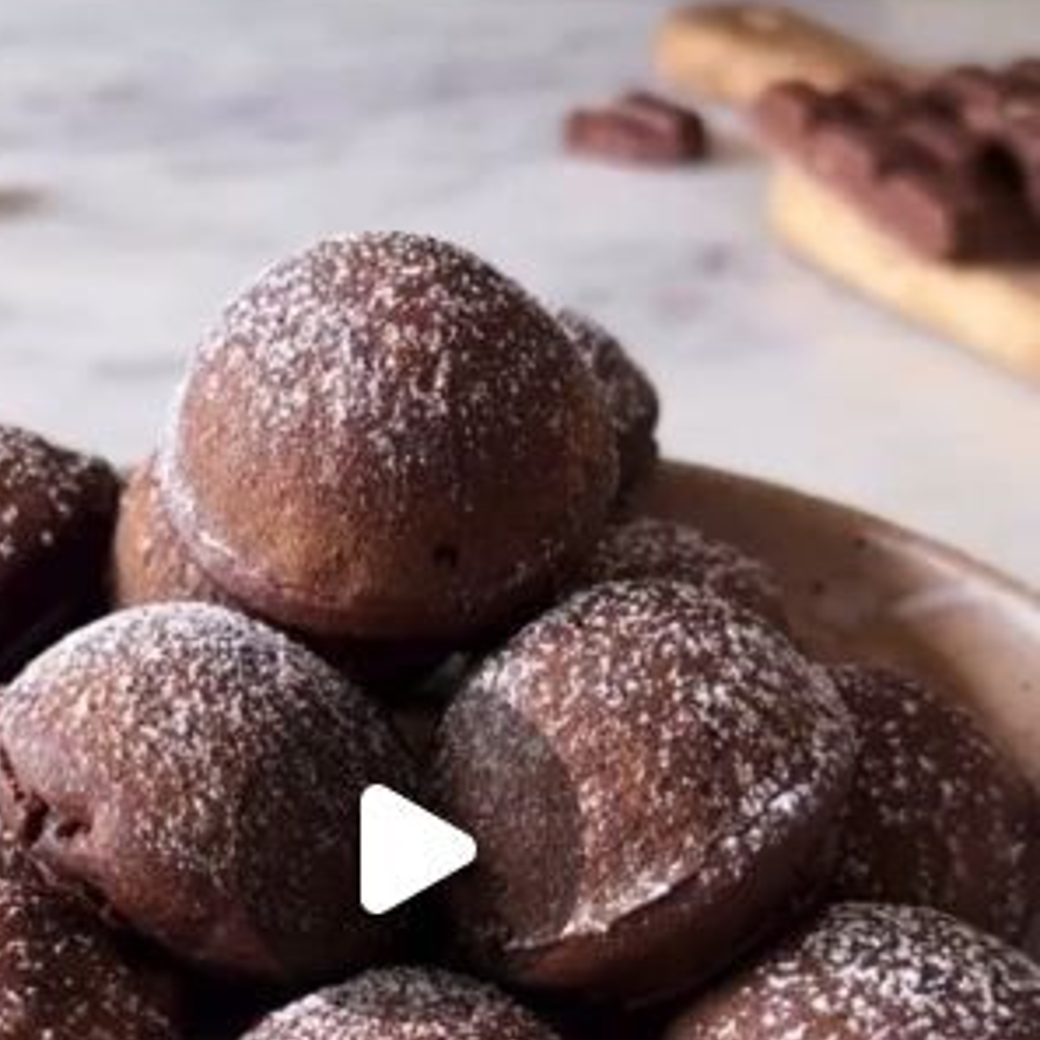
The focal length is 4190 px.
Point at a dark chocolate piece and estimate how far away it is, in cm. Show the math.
Position in the image: (639, 131)
Edges: (565, 127), (705, 134)
Span in the image = √((705 − 565)² + (134 − 127)²) = 140 px
Real span ≈ 3.0 cm
Distance from the camera = focal length × real span ÷ span in the image = 4190 × 3.0 ÷ 140 = 89.8 cm
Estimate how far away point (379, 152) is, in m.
0.904
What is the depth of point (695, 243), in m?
0.861
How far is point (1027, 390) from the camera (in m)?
0.794
